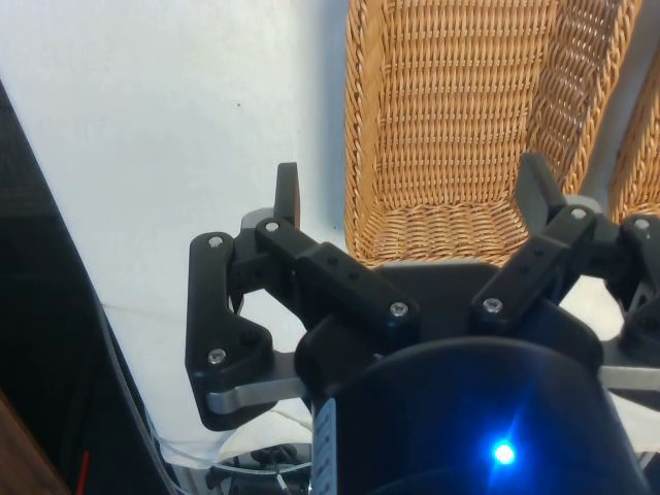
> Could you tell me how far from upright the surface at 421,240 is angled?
approx. 19 degrees
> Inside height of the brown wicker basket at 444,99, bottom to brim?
approx. 5.2 cm
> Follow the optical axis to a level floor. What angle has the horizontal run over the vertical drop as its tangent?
approx. 44 degrees
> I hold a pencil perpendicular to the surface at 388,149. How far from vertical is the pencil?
approx. 5 degrees
